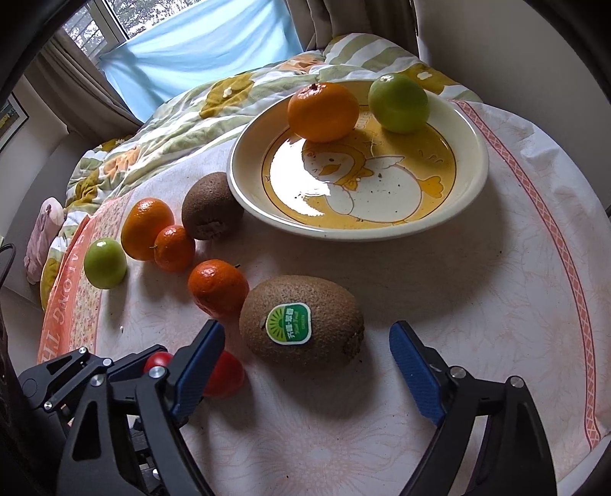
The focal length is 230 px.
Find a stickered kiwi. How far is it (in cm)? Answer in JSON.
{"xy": [302, 320], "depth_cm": 9.5}
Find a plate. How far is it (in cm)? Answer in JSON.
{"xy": [474, 183], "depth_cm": 10.5}
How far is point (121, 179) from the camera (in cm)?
70.7
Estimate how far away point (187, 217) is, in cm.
15.3
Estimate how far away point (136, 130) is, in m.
1.030
